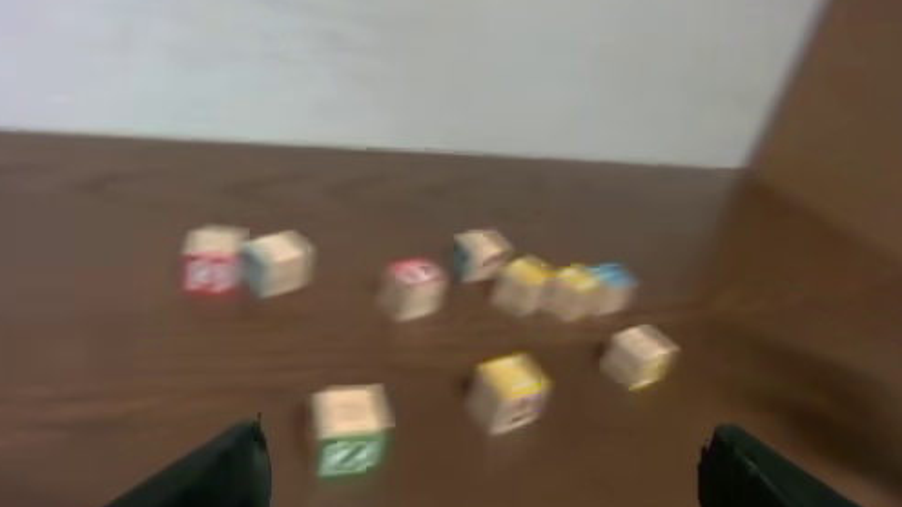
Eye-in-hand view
Q: For a two-finger grasp, how wide is the white green-marked wooden cube located at (350, 409)?
A: 0.036 meters.
Q: What depth does the camera see the red-faced wooden cube located at (214, 243) at?
A: 0.377 meters.
Q: How far does the white green-marked wooden cube located at (350, 409) lie from the point of view of this shot?
A: 0.293 meters.
